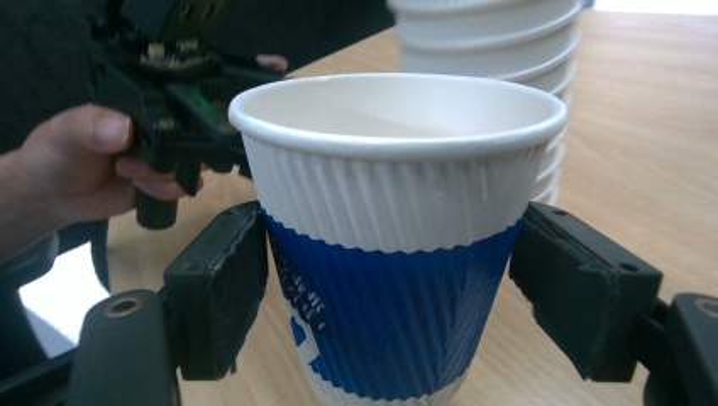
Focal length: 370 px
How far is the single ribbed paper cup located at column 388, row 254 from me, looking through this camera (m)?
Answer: around 0.07 meters
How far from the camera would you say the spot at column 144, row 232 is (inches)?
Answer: around 12 inches
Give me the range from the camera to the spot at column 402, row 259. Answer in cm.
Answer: around 7 centimeters
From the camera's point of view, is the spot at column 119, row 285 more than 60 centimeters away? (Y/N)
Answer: N
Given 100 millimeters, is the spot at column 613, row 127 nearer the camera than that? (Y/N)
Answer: N
